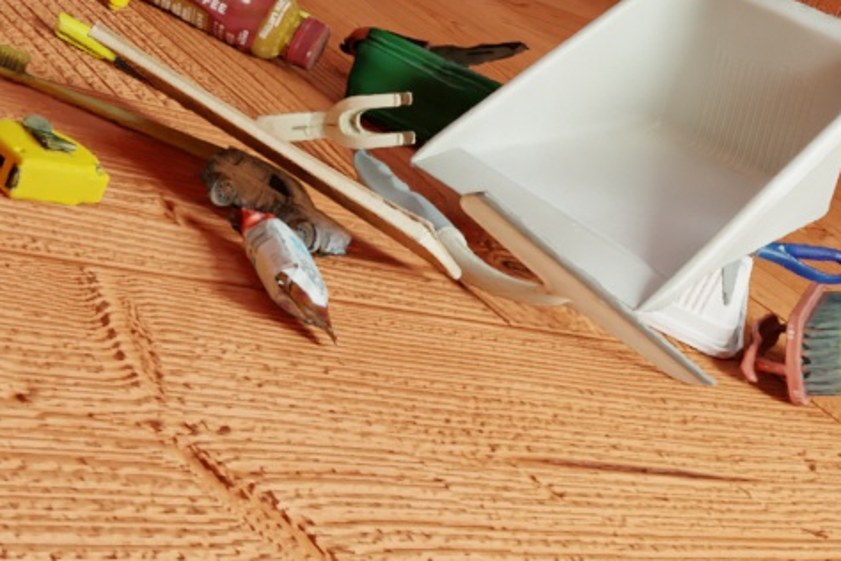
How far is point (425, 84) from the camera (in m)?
1.253
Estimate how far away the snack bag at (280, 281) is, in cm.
80.3
